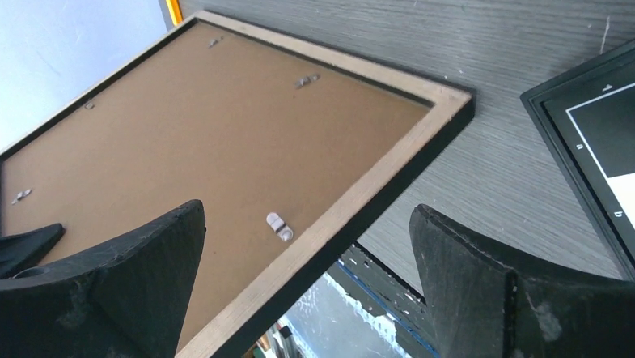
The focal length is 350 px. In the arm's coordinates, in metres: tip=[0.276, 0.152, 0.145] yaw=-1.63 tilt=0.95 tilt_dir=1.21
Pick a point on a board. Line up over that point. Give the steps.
Board: pixel (202, 126)
Where the gripper would land: (484, 118)
Gap right in the picture ≈ -0.187 m
Gap up in the picture ≈ -0.050 m
Picture right, in the arm's axes = (cos(yaw), sin(yaw)) = (cos(-1.63), sin(-1.63)) = (-0.059, -0.998)
Picture up, in the arm's axes = (-sin(yaw), cos(yaw)) = (0.998, -0.059)
Move = gap right × picture right + gap up × picture up = -0.187 × (-0.059, -0.998) + (-0.050) × (0.998, -0.059) = (-0.039, 0.190) m
New position = tip + move = (0.276, 0.152) + (-0.039, 0.190) = (0.237, 0.342) m
Distance to move = √((-0.039)² + 0.190²) = 0.194 m
Lined up already (within 0.02 m)? 0.194 ≥ 0.02, so no
